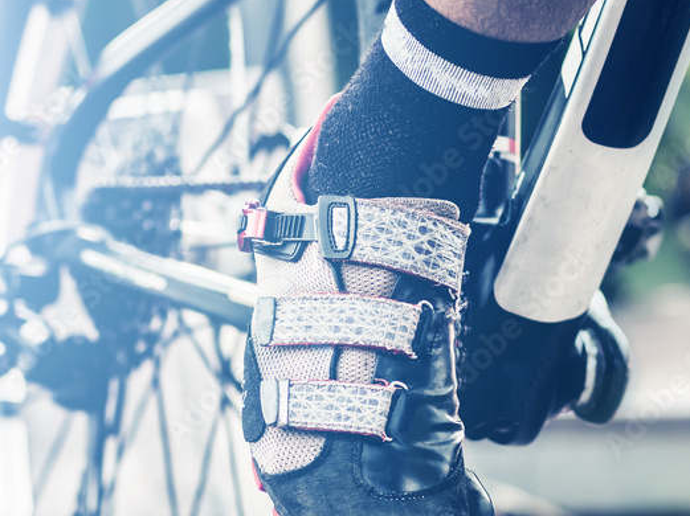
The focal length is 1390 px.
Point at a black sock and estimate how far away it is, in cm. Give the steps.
Pixel: (421, 109)
Endpoints: (337, 193), (490, 37)
Size in the image = √((490 − 337)² + (193 − 37)²) = 219 px
Physical size ≈ 10.5 cm
Depth = focal length × physical size ÷ size in the image = 1390 × 10.5 ÷ 219 = 66.6 cm
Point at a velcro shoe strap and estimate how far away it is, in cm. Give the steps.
Pixel: (364, 236)
Endpoints: (243, 220), (465, 249)
Size in the image = √((465 − 243)² + (249 − 220)²) = 224 px
Physical size ≈ 10.8 cm
Depth = focal length × physical size ÷ size in the image = 1390 × 10.8 ÷ 224 = 67.0 cm
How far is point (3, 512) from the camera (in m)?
1.033
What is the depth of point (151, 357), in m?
0.986
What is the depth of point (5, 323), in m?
0.958
